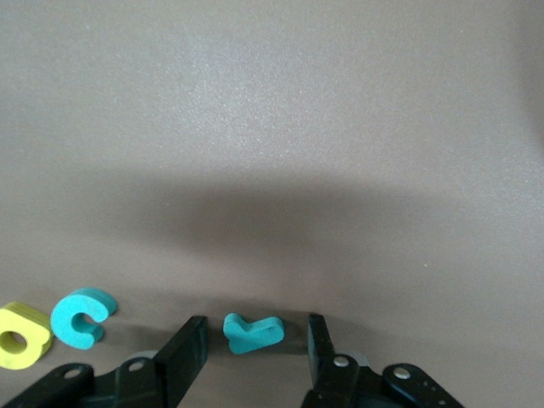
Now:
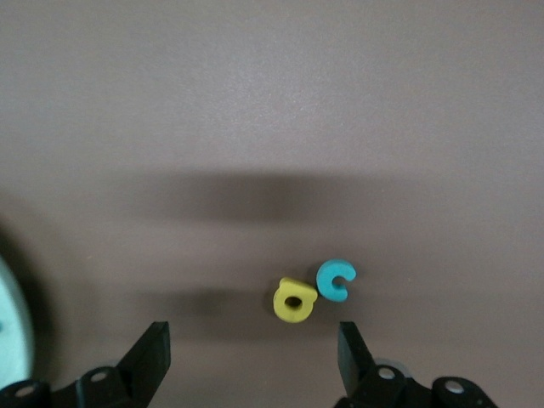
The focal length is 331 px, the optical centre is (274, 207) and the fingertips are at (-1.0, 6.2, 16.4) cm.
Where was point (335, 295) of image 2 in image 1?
[75, 338]
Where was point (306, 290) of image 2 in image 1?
[35, 326]
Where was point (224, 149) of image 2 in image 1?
out of view
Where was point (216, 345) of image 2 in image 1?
out of view
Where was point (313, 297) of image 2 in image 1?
[43, 338]
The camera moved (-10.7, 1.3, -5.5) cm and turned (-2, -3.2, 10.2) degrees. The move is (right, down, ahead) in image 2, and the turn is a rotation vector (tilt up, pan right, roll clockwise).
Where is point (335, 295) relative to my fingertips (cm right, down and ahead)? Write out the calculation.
Match in image 1: (75, 338)
Lens distortion: small
Without the rotation = (75, 338) rotated by (2, 3.2, -10.2) degrees = (126, 351)
Parallax in x = 126 - 335 = -209 px
Pixels from centre = 126 - 274 = -148 px
Depth = (focal length · move right - pixels from centre · move ahead) / parallax = (331 · (-10.7) - (-148) · (-5.5)) / (-209) = (-3541.7 - 814) / (-209) = -4355.7 / (-209) = 20.8 cm
Right of the camera = (x - centre x) · depth / focal length = (335 - 274) · 20.8 / 331 = 3.8 cm
Down from the camera = (y - centre y) · depth / focal length = (295 - 207) · 20.8 / 331 = 5.5 cm
From the fingertips = (right, down, depth) - fingertips = (3.8, 5.5, 20.8) - (-1.0, 6.2, 16.4) = (4.8, -0.7, 4.4) cm
Between the fingers? no
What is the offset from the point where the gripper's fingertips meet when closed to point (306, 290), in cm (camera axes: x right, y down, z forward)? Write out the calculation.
Match in image 1: (35, 326)
Lens distortion: small
Without the rotation = (35, 326) rotated by (2, 3.2, -10.2) degrees = (87, 346)
Parallax in x = 87 - 306 = -219 px
Pixels from centre = 87 - 274 = -187 px
Depth = (focal length · move right - pixels from centre · move ahead) / parallax = (331 · (-10.7) - (-187) · (-5.5)) / (-219) = (-3541.7 - 1028.5) / (-219) = -4570.2 / (-219) = 20.9 cm
Right of the camera = (x - centre x) · depth / focal length = (306 - 274) · 20.9 / 331 = 2.0 cm
Down from the camera = (y - centre y) · depth / focal length = (290 - 207) · 20.9 / 331 = 5.2 cm
From the fingertips = (right, down, depth) - fingertips = (2.0, 5.2, 20.9) - (-1.0, 6.2, 16.4) = (3.0, -1.0, 4.5) cm
Between the fingers? no
